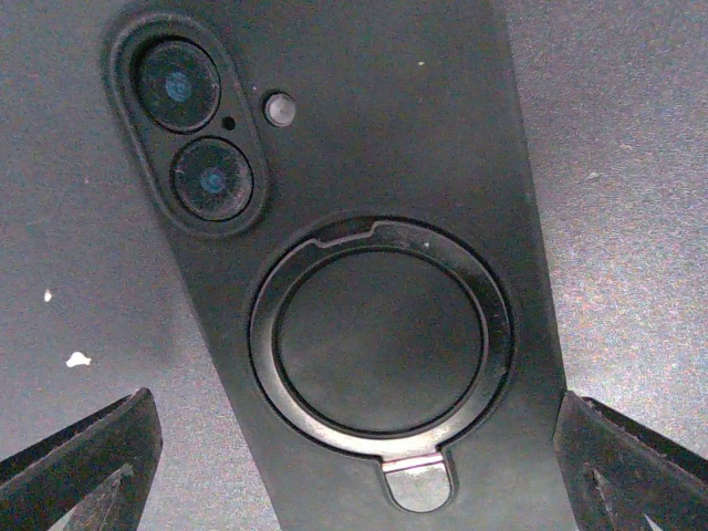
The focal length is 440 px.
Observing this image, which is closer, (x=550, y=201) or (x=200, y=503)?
(x=550, y=201)

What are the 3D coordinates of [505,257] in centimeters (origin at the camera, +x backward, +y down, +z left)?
(-8.6, -0.2, -3.0)

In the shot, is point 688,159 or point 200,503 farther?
point 200,503

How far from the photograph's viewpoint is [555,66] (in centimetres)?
8.5

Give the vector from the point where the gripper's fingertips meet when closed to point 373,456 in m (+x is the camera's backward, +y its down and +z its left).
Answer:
(-0.005, 0.011, -0.004)

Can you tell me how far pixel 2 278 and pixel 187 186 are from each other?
59 mm

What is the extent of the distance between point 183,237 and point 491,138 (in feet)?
0.21

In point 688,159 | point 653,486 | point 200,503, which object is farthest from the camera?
point 200,503

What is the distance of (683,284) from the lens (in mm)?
96

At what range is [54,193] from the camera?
0.10 metres

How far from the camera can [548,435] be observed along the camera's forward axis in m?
0.10

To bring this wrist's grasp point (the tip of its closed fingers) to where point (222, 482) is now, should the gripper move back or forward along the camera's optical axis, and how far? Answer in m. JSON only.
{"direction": "forward", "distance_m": 0.024}

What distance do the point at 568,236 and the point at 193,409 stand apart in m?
0.10

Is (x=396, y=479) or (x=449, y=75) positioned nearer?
(x=449, y=75)

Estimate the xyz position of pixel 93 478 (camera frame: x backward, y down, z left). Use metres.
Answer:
(-0.072, 0.035, 0.044)

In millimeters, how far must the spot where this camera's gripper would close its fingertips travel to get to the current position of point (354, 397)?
5

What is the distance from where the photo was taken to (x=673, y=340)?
0.10 m

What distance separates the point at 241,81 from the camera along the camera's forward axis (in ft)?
0.26

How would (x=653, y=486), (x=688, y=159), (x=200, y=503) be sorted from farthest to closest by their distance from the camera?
(x=200, y=503) > (x=688, y=159) > (x=653, y=486)

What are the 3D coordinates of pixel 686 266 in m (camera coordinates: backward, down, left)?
(-0.095, -0.001, -0.073)

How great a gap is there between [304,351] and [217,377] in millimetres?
30

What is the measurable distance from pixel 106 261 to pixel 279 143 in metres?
0.05

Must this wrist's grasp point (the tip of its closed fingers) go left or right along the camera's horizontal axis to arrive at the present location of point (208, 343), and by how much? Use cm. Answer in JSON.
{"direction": "left", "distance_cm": 3.3}

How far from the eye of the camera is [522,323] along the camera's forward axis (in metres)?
0.09

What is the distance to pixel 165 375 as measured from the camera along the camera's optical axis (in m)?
0.11

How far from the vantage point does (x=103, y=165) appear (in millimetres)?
95
